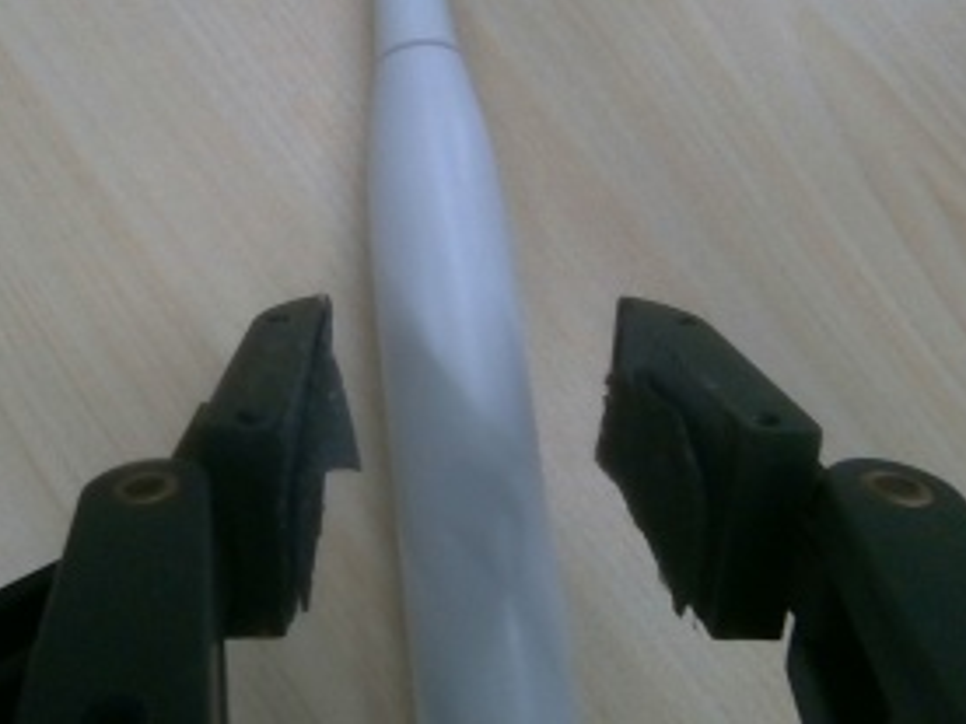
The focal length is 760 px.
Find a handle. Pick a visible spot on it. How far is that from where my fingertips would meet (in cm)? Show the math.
Where the fingertips would meet: at (461, 348), depth ≈ 11.2 cm
Handle: at (442, 215), depth ≈ 13.4 cm
Forward = object depth - fingertip depth = 13.4 - 11.2 = 2.2 cm
Right of the fingertips ≈ -0.2 cm
Down from the fingertips ≈ -2.2 cm
Straight-line distance = sqrt(forward^2 + right^2 + down^2) = sqrt(2.2^2 + (-0.2)^2 + (-2.2)^2) = 3.1 cm
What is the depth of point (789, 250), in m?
0.159
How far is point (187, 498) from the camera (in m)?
0.065
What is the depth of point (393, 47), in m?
0.146
